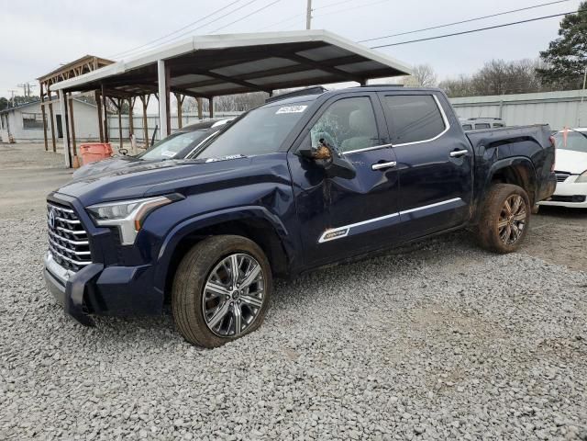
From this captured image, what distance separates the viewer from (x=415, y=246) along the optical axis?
18.7ft

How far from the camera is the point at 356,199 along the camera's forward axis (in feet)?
12.7

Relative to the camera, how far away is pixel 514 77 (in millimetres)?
55375

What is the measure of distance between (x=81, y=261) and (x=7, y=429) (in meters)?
1.08

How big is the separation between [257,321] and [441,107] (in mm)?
3020

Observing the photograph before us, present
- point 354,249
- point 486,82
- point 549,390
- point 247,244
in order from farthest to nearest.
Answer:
point 486,82 → point 354,249 → point 247,244 → point 549,390

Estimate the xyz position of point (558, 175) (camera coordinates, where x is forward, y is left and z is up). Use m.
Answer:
(7.25, -4.21, 0.71)

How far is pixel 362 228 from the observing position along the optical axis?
156 inches

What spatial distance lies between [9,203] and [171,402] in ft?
31.1

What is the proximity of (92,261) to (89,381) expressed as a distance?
77 centimetres

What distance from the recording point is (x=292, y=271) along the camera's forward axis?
366 cm

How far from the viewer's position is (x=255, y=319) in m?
3.51

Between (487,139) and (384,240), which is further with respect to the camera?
(487,139)

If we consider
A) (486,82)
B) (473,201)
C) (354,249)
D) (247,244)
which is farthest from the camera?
(486,82)

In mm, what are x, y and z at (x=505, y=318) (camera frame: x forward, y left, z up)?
(3680, -1714, -788)

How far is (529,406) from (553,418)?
13 cm

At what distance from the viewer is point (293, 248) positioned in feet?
11.7

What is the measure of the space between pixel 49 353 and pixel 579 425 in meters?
3.41

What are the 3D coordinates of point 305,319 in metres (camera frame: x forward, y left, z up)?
(3.77, -0.10, -0.82)

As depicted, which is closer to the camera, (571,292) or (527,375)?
(527,375)

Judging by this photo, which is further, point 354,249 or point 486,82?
point 486,82

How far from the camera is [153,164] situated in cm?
377

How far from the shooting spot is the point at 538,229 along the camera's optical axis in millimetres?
6516
